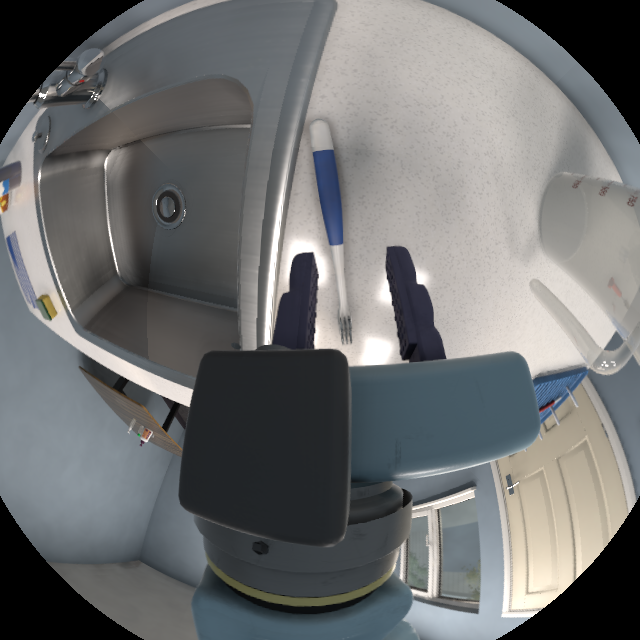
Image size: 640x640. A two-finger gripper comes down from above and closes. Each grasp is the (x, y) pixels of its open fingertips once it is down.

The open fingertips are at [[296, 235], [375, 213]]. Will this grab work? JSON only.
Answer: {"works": true}

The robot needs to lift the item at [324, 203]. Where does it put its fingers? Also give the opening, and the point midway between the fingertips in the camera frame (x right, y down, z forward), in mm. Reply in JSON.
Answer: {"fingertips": [[313, 241], [358, 236]], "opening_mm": 34, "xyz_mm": [12, -61, 157]}

